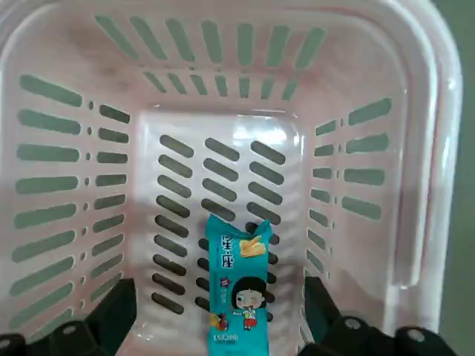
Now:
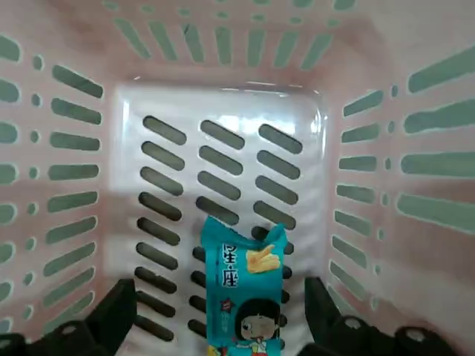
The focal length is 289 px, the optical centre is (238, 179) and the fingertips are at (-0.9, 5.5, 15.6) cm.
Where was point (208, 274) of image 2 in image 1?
[210, 259]
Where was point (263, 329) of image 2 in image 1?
[253, 300]
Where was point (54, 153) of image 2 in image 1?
[99, 167]
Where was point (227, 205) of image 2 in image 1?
[225, 205]
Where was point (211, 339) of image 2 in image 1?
[213, 308]
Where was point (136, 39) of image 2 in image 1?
[157, 82]
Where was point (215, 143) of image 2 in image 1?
[216, 156]
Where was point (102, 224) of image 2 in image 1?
[128, 220]
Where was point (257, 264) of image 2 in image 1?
[248, 250]
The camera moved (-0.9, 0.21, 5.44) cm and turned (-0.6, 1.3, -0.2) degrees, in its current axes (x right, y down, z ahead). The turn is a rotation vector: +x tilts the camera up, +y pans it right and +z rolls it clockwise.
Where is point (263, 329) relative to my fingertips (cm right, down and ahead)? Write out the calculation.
Same point in image 1: (253, 300)
Lens distortion: small
Corrected for the turn = (253, 300) rotated by (0.6, -1.3, 0.2) degrees = (246, 296)
Disparity in y = 296 − 329 = -33 px
Pixels from centre = 296 − 179 = 117 px
Depth = (focal length × move down − pixels from centre × move ahead) / disparity = (289 × 0.21 − 117 × 5.44) / (-33) = (60.69 − 636.48) / (-33) = -575.79 / (-33) = 17.4 cm
Right of the camera ≈ 1.5 cm
Down from the camera ≈ 9.2 cm
From the fingertips = (right, down, depth) − fingertips = (1.5, 9.2, 17.4) − (-0.9, 5.5, 15.6) = (2.4, 3.7, 1.8) cm
Between the fingers? no
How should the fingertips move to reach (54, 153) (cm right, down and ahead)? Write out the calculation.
Same point in image 1: (99, 167)
Lens distortion: small
Corrected for the turn = (99, 167) rotated by (0.6, -1.3, 0.2) degrees = (91, 163)
Disparity in x = 91 − 54 = 37 px
Pixels from centre = 91 − 238 = -147 px
Depth = (focal length × move right − pixels from centre × move ahead) / disparity = (289 × (-0.9) − (-147) × 5.44) / 37 = (-260.1 − (-799.68)) / 37 = 539.58 / 37 = 14.6 cm
Right of the camera = (x − centre x) × depth / focal length = (54 − 238) × 14.6 / 289 = -9.3 cm
Down from the camera = (y − centre y) × depth / focal length = (153 − 179) × 14.6 / 289 = -1.3 cm
From the fingertips = (right, down, depth) − fingertips = (-9.3, -1.3, 14.6) − (-0.9, 5.5, 15.6) = (-8.4, -6.8, -1.0) cm
Between the fingers? no
